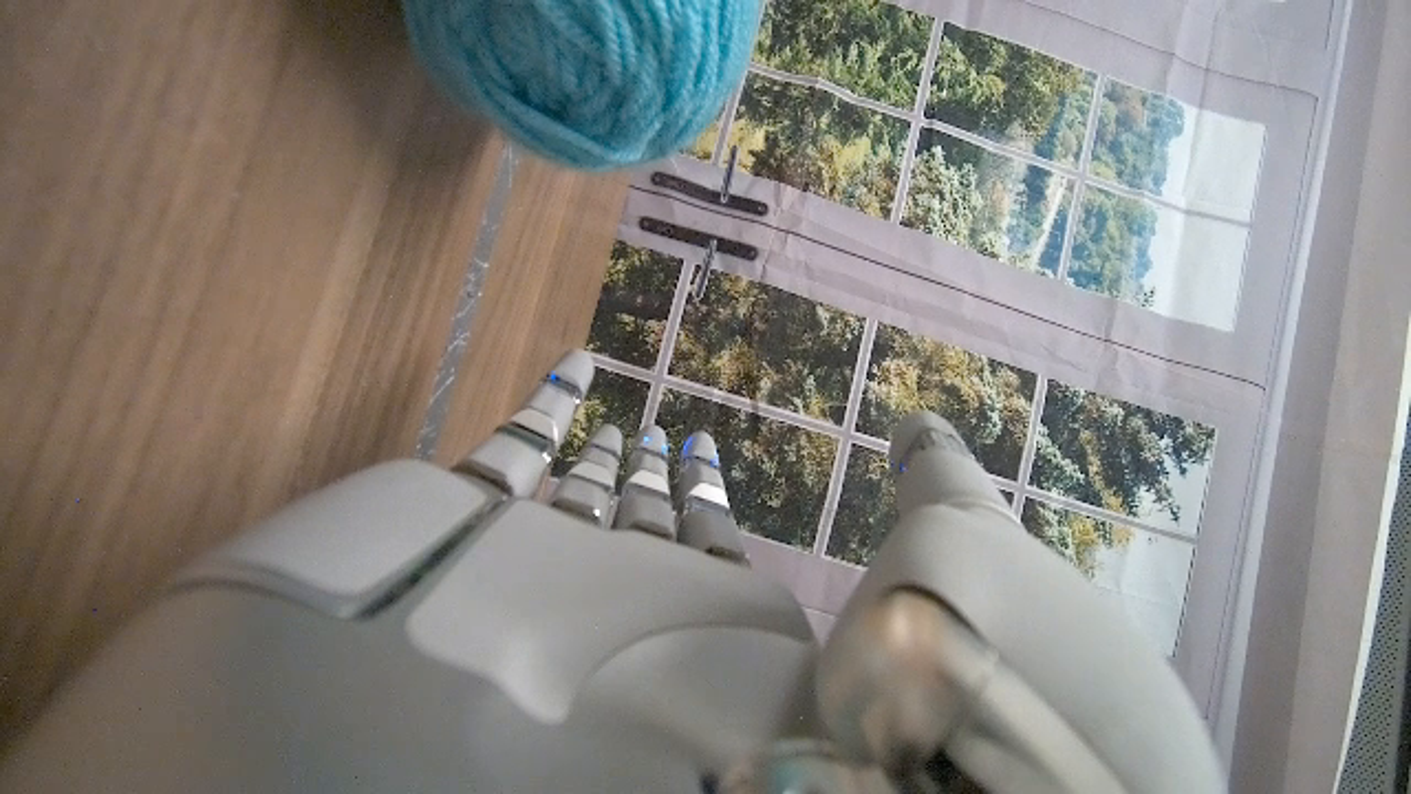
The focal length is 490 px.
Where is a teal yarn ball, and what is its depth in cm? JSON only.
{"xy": [600, 78], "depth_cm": 12.3}
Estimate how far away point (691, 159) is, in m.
0.512
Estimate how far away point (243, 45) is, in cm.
10.4
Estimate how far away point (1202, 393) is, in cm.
53.7
